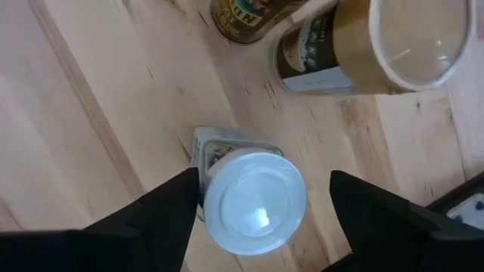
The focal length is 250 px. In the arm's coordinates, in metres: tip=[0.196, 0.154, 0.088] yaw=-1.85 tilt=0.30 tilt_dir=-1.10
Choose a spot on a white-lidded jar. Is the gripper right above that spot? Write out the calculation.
White-lidded jar: at (252, 187)
Going straight down, the gripper lands at: (266, 179)
Gap right in the picture ≈ -0.008 m
Gap up in the picture ≈ 0.000 m
Picture right, in the arm's axes = (cos(yaw), sin(yaw)) = (cos(-1.85), sin(-1.85)) = (-0.276, -0.961)
Picture up, in the arm's axes = (-sin(yaw), cos(yaw)) = (0.961, -0.276)
Move = gap right × picture right + gap up × picture up = -0.008 × (-0.276, -0.961) + 0.000 × (0.961, -0.276) = (0.002, 0.008) m
Goal = tip + move = (0.196, 0.154) + (0.002, 0.008) = (0.198, 0.162) m
Length of the move = √(0.002² + 0.008²) = 0.008 m
Lined up (within 0.02 m)? 0.008 < 0.02, so yes
